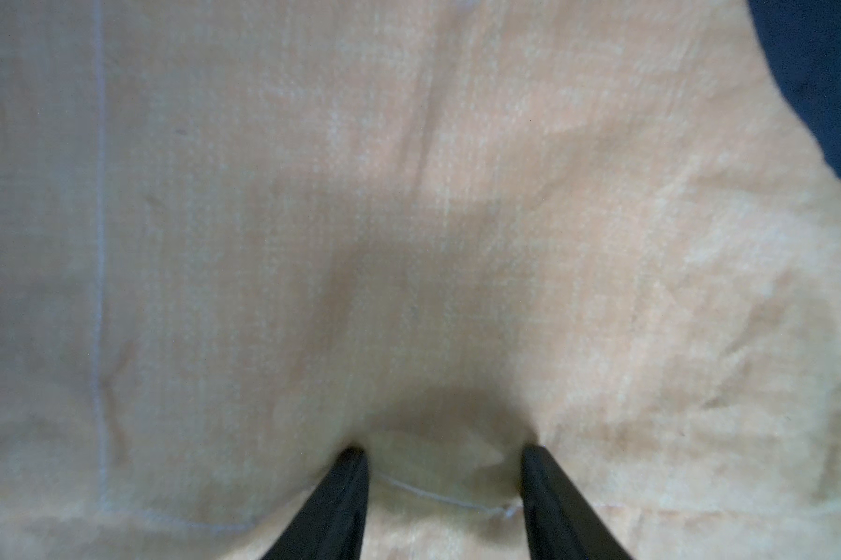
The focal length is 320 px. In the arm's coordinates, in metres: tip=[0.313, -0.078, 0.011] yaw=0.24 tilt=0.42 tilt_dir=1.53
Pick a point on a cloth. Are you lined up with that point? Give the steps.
Cloth: pixel (432, 231)
Going straight down, the gripper lands at: (446, 457)
Error right in the image ~ -0.004 m
Error up in the image ~ 0.064 m
Image right, in the arm's axes = (cos(yaw), sin(yaw)) = (cos(0.24), sin(0.24)) = (0.971, 0.238)
Image up, in the arm's axes = (-sin(yaw), cos(yaw)) = (-0.238, 0.971)
Move = error right * image right + error up * image up = -0.004 * (0.971, 0.238) + 0.064 * (-0.238, 0.971) = (-0.019, 0.061) m
Target = tip + move = (0.313, -0.078) + (-0.019, 0.061) = (0.294, -0.017) m
Distance to move = sqrt((-0.019)**2 + 0.061**2) = 0.064 m
Lined up (within 0.02 m)? 0.064 >= 0.02, so no
